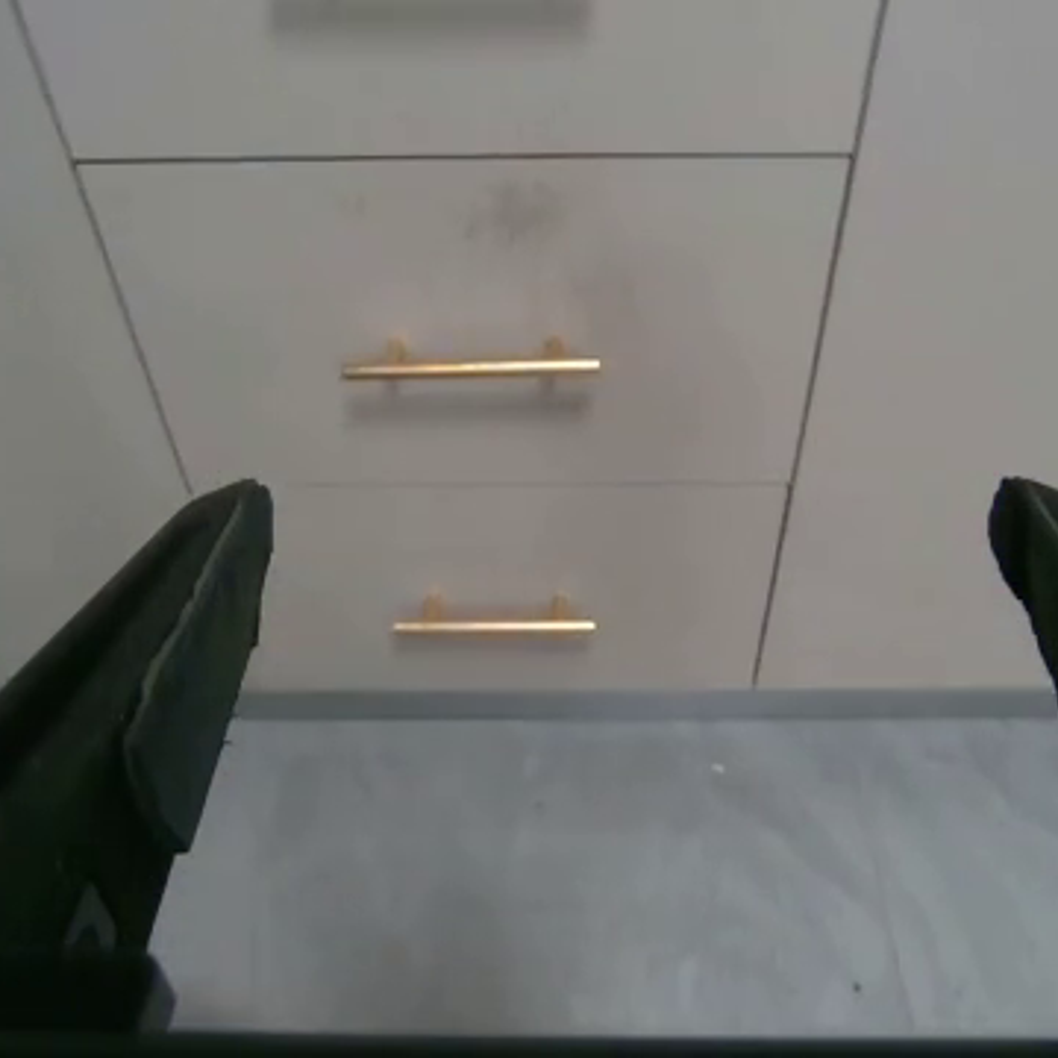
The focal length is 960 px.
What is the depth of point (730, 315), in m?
0.576
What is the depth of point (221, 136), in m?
0.495
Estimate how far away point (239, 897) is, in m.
0.814
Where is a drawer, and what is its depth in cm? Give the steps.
Position in the image: (292, 263)
Opposite edges: (136, 321), (815, 321)
Size in pixels = 815 − 136 = 679 px
Real size ≈ 41.6 cm
Distance from the camera = focal length × real size ÷ size in pixels = 960 × 41.6 ÷ 679 = 58.8 cm
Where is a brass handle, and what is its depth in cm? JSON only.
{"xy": [559, 621], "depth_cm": 77.8}
